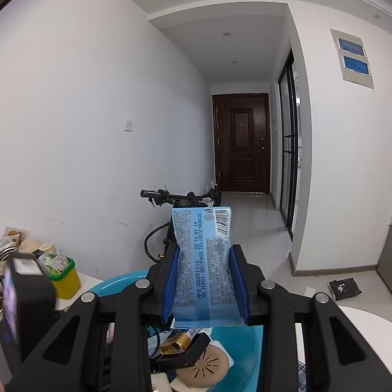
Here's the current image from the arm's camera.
**Question:** Based on this photo, what's the distance between the spot at pixel (236,206) and the bicycle at (181,198), in inches?
**Answer:** approximately 94.7 inches

**Question:** Estimate the camera's range to the bicycle at (181,198). Report lengths in inches.
**Answer:** approximately 39.2 inches

**Question:** Let me know the depth of the spot at pixel (210,346). Report lengths in inches.
**Answer:** approximately 8.4 inches

**Question:** Depth of the light blue printed packet at (203,262) from the viewer, in inches?
**Answer:** approximately 4.0 inches

**Question:** distance camera the spot at pixel (282,118)
Report lengths in inches.
**Answer:** approximately 99.5 inches

